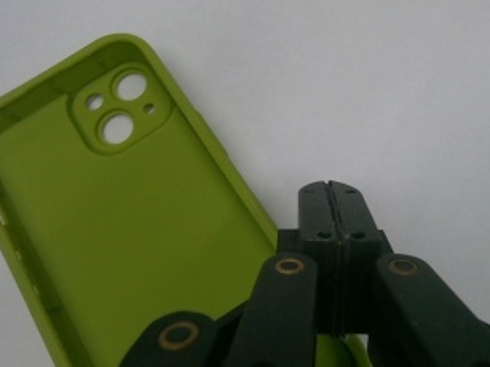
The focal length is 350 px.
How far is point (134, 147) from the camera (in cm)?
12.8
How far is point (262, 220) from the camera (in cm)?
10.5
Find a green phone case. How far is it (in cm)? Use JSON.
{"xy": [134, 228], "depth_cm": 12.1}
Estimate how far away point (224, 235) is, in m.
0.119
